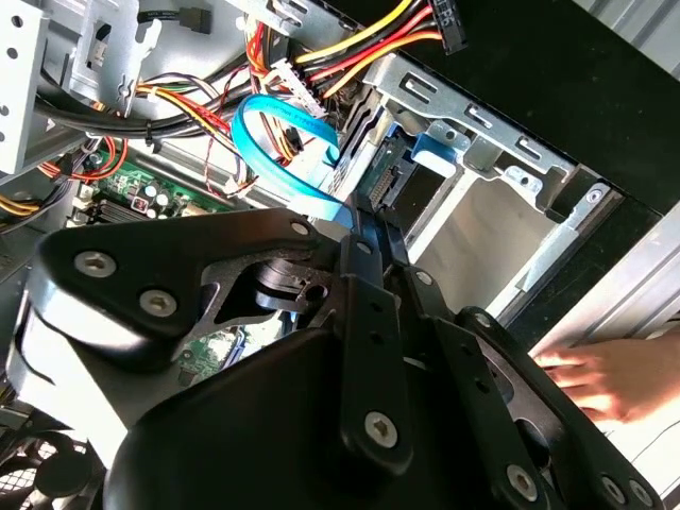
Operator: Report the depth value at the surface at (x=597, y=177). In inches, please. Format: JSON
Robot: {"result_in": 5.9}
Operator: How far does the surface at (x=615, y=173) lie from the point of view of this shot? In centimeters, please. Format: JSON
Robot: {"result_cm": 14.5}
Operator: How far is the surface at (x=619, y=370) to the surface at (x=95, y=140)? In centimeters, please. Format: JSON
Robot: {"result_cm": 47.4}
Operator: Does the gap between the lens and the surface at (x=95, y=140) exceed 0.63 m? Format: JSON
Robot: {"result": false}
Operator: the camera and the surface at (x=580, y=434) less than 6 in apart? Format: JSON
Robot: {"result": true}
